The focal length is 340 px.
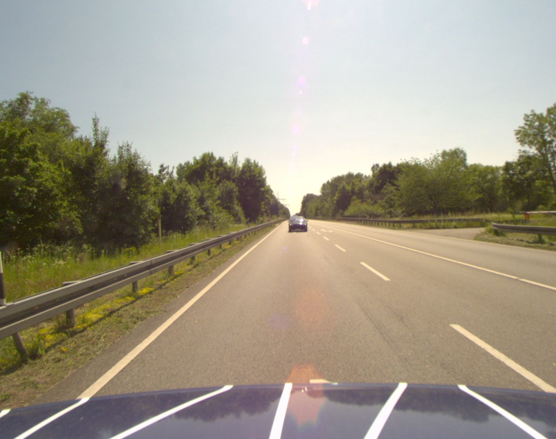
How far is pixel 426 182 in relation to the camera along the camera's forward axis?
3735 cm

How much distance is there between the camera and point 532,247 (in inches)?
509

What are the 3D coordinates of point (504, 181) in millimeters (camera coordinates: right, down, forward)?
(34653, -5881, 50506)

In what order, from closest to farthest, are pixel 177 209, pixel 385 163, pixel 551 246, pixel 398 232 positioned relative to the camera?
pixel 551 246 < pixel 177 209 < pixel 398 232 < pixel 385 163

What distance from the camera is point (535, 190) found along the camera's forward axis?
4753 cm

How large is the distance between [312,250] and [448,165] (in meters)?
29.9

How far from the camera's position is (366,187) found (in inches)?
2999

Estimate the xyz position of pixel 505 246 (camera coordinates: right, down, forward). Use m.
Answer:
(9.54, 1.16, 13.89)

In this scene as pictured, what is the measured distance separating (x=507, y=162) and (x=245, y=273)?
54.4 metres

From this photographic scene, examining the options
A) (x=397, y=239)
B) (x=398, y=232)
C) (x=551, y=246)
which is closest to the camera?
(x=551, y=246)

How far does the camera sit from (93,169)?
16.0 meters

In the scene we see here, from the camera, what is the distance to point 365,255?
43.1ft

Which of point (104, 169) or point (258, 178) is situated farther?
point (258, 178)

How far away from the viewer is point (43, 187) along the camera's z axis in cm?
1743

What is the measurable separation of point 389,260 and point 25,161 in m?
17.5

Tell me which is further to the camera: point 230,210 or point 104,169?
point 230,210

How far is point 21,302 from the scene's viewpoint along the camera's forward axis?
6.62 meters

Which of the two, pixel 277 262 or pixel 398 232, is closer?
pixel 277 262

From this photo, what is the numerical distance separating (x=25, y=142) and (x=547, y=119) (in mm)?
48234

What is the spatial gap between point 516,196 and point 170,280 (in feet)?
180

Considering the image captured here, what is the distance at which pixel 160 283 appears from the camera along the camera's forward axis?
805 cm

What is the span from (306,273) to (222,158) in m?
53.7

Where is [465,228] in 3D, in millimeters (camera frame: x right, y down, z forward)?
(14370, 744, 25465)
